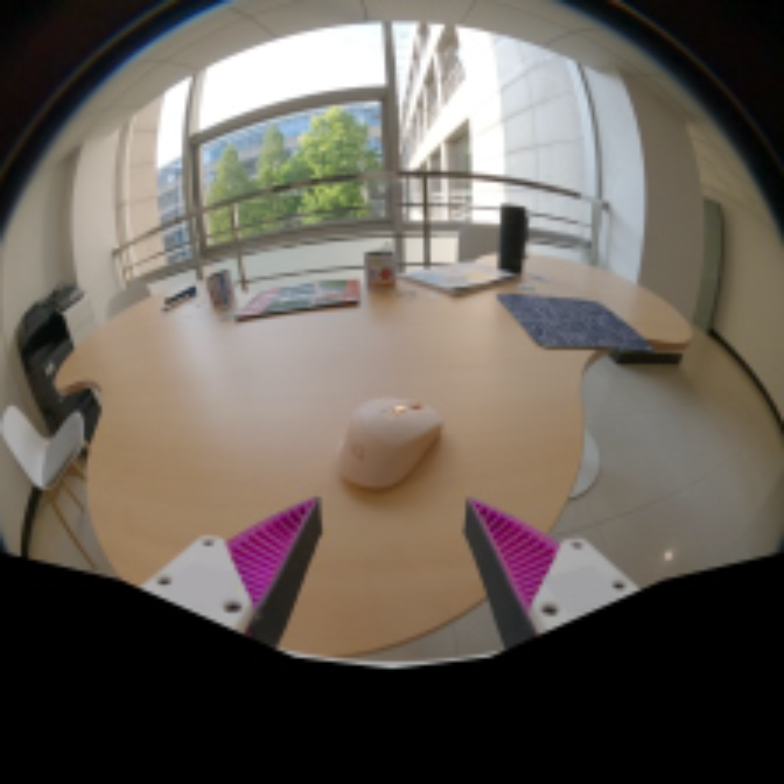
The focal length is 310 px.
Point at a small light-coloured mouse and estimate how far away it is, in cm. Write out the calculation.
Position in the image: (386, 439)
Opposite edges: (344, 444), (432, 444)
Size in pixels = 432 − 344 = 88 px
Physical size ≈ 7.7 cm
Distance = focal length × physical size / size in pixels = 310 × 7.7 / 88 = 27.1 cm
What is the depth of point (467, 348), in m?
0.442
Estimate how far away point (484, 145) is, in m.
1.702
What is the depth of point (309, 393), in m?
0.367
